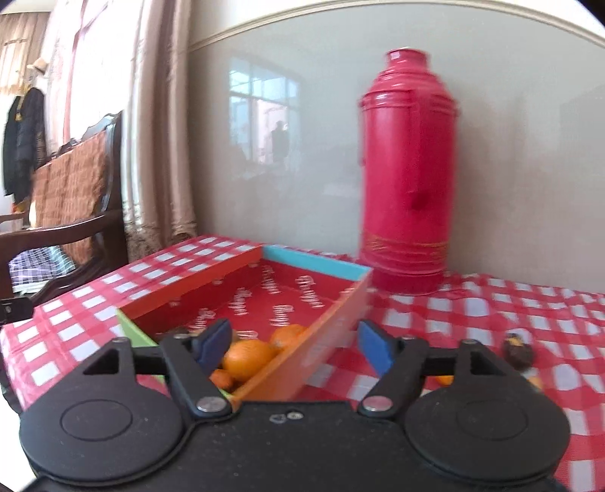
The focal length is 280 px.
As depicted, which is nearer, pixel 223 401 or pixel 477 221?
pixel 223 401

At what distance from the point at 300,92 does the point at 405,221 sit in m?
0.364

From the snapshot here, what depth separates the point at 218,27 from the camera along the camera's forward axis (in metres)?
0.547

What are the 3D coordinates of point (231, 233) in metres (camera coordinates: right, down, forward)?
(-0.162, -0.059, 0.706)

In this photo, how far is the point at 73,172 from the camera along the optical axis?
832 mm

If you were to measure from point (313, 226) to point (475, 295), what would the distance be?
353 mm

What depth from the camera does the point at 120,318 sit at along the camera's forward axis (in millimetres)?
222

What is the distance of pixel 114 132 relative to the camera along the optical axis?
2.149 ft

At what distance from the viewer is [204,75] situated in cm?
61.0

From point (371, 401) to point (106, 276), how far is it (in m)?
0.524

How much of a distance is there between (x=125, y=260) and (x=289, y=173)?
1.825 ft

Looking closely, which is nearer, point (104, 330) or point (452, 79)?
point (104, 330)

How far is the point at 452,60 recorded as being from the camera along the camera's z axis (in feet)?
1.175

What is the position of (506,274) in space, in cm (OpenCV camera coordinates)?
(39.8, 3.3, 42.3)

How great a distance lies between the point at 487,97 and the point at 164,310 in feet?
1.956

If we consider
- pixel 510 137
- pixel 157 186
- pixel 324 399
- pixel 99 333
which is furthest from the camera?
pixel 157 186

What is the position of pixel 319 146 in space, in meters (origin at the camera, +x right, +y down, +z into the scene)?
(0.048, -0.223, 0.537)

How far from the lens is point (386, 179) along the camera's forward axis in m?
0.353

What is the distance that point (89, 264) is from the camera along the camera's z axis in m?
0.691

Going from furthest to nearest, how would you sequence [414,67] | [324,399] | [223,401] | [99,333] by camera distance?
[414,67] → [99,333] → [324,399] → [223,401]

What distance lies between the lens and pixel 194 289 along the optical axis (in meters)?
0.316

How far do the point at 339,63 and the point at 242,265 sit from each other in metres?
0.434

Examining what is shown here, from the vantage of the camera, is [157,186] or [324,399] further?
[157,186]
